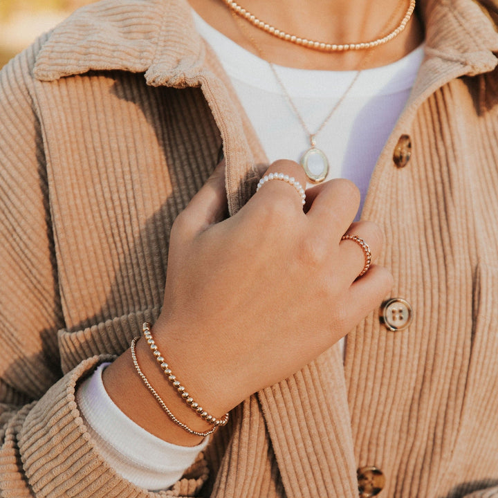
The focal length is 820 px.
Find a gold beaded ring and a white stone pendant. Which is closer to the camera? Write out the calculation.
Gold beaded ring: pixel (364, 249), depth ≈ 40.2 cm
White stone pendant: pixel (315, 164), depth ≈ 45.6 cm
Compare the depths: 40.2 < 45.6
Answer: gold beaded ring
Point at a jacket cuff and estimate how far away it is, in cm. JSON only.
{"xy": [76, 451], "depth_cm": 39.7}
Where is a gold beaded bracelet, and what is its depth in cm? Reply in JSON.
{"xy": [179, 384], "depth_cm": 38.1}
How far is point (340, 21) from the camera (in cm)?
50.2
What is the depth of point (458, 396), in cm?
44.5
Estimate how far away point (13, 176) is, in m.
0.436
